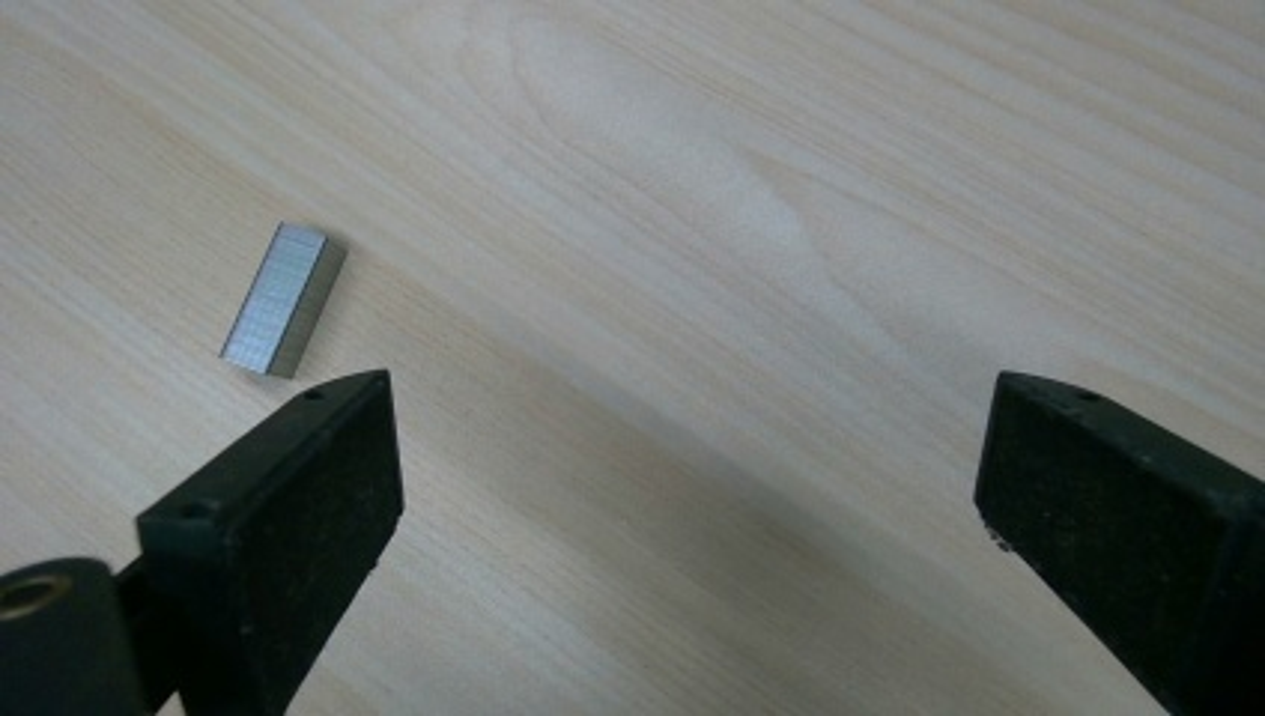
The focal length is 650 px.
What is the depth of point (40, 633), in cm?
5.0
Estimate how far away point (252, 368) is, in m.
0.142
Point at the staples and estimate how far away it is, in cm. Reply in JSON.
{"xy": [281, 299], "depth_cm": 14.5}
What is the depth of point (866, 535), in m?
0.138
